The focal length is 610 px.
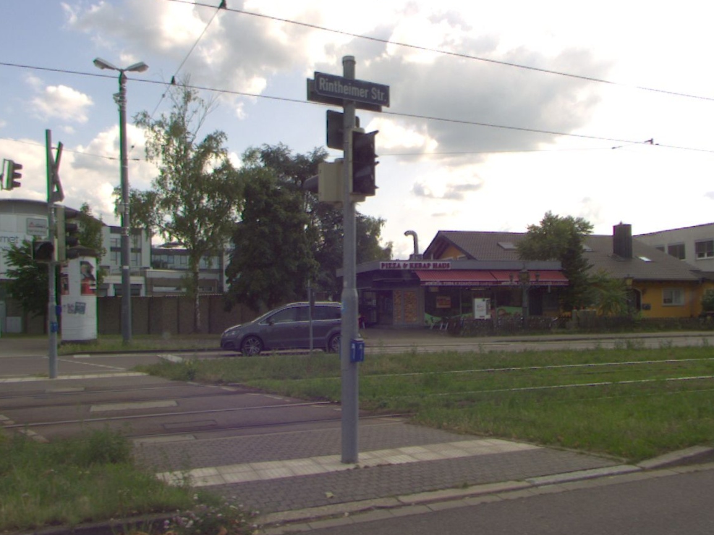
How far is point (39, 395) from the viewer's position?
34.6 ft

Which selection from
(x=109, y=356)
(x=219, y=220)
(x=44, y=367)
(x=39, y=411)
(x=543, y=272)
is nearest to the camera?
(x=39, y=411)

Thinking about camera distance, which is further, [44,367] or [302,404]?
[44,367]

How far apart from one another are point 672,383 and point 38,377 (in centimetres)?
1299

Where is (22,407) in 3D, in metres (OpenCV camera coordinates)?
(-5.20, 2.09, 9.33)

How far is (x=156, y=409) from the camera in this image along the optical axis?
29.3 feet

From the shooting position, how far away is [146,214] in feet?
103

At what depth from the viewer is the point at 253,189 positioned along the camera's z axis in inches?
1214

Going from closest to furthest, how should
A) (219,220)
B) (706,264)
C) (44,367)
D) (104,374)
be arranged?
(104,374), (44,367), (219,220), (706,264)

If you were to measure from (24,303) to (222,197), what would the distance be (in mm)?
14546

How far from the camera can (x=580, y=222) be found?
4009 cm

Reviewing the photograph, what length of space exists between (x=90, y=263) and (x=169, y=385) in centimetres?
1704

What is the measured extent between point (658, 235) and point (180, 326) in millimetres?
48153

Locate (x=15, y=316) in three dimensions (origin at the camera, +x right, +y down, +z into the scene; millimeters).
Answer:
(-23479, 3266, 41440)

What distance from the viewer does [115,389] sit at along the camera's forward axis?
11337mm

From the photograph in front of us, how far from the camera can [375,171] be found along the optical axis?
217 inches

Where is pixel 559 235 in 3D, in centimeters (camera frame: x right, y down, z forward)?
(1272, -192, 3829)

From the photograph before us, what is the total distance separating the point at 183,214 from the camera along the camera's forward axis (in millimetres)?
35273

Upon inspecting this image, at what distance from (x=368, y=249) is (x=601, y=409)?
56331mm

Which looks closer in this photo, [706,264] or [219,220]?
[219,220]

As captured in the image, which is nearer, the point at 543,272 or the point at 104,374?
the point at 104,374

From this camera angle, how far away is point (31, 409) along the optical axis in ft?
29.3

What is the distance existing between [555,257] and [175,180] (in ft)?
76.5
